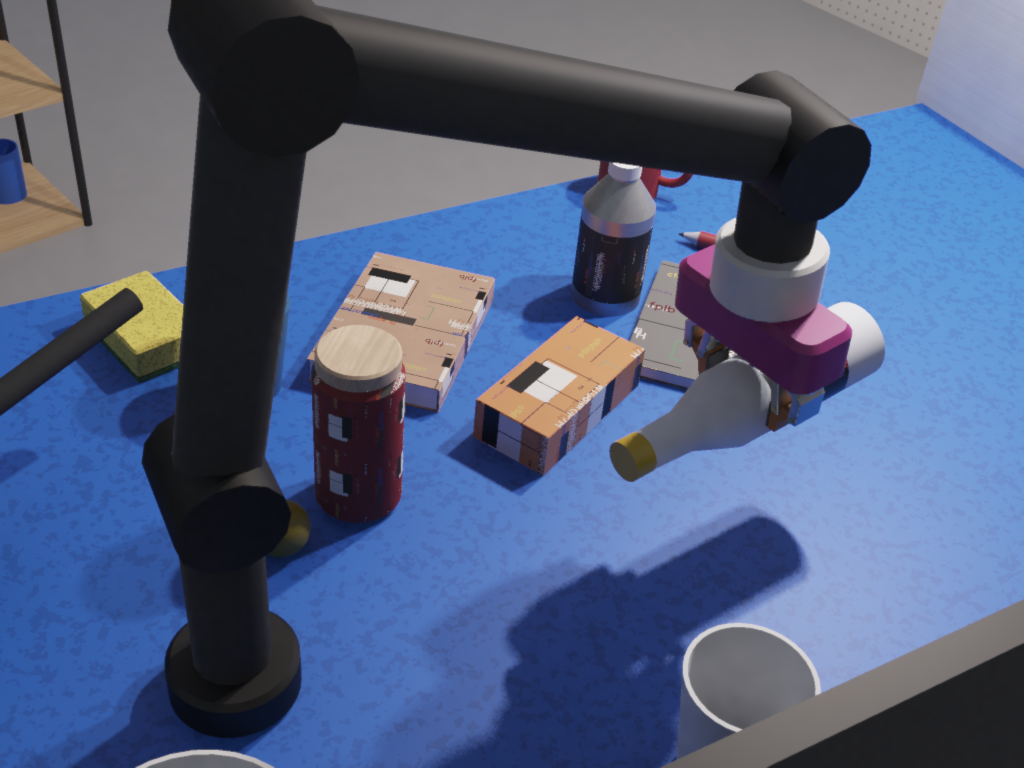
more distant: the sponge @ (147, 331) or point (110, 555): The sponge @ (147, 331)
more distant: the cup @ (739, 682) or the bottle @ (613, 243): The bottle
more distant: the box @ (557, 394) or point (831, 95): Point (831, 95)
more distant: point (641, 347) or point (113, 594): Point (641, 347)
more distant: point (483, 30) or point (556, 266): Point (483, 30)
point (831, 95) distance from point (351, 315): 86.2 inches
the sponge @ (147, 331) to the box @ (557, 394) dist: 14.0 inches
